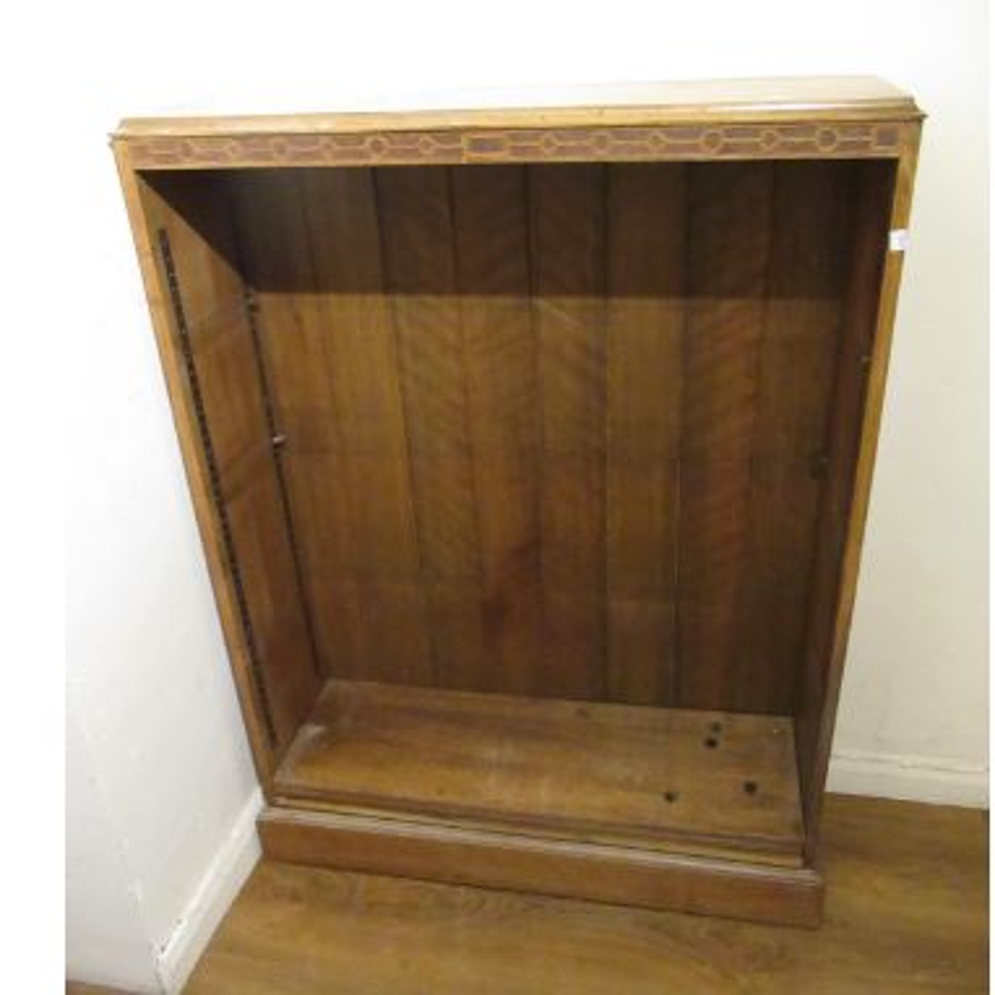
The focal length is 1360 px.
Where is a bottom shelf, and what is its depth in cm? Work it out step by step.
Pixel: (550, 769)
Edges: (290, 748), (795, 795)
Size in the image = √((795 − 290)² + (795 − 748)²) = 507 px
Physical size ≈ 77.6 cm
Distance from the camera = focal length × physical size ÷ size in the image = 1360 × 77.6 ÷ 507 = 208.2 cm
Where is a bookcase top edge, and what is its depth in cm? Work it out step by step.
Pixel: (584, 108)
Edges: (115, 131), (912, 100)
Size in the image = √((912 − 115)² + (131 − 100)²) = 798 px
Physical size ≈ 90.5 cm
Distance from the camera = focal length × physical size ÷ size in the image = 1360 × 90.5 ÷ 798 = 154.2 cm
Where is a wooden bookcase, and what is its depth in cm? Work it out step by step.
Pixel: (537, 470)
Edges: (490, 110), (600, 899)
Size in the image = √((600 − 490)² + (899 − 110)²) = 797 px
Physical size ≈ 115.5 cm
Distance from the camera = focal length × physical size ÷ size in the image = 1360 × 115.5 ÷ 797 = 197.1 cm
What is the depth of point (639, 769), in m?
2.079
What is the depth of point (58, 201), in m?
1.609
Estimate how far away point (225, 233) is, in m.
1.895
